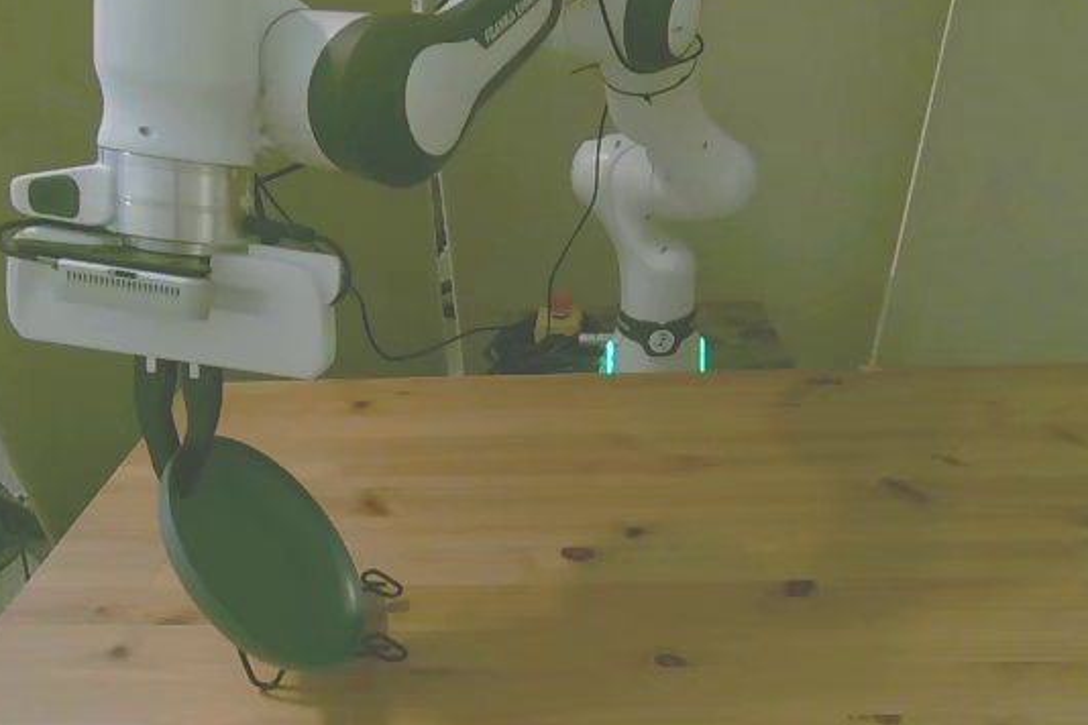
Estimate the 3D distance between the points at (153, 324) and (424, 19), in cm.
24.8
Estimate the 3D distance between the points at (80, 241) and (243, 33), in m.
0.16
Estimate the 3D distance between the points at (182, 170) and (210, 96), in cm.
4.4
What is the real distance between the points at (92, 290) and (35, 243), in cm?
4.0
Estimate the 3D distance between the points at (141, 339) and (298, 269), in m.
0.11
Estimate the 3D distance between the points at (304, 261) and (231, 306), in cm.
5.5
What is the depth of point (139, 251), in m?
0.47
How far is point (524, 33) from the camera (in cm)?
55.3
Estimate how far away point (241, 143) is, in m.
0.47
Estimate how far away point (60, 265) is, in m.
0.49
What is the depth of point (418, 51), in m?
0.45
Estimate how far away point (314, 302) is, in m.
0.49
